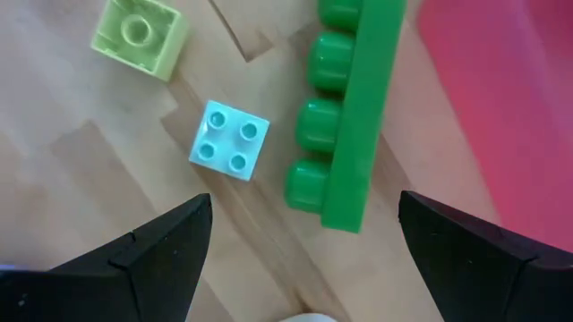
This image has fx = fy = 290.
Operator: Sweeping the green bar away from the lime block located at [139, 31] means moving it which way in the image, right or left?
Robot: Right.
Operator: Would the centre of the photo get closer to the lime block located at [139, 31] if the lime block located at [139, 31] were nudged slightly leftward?
Robot: No.
Operator: Which side of the green bar is the pale blue block located at [228, 140] on, left or right?
Robot: Left.
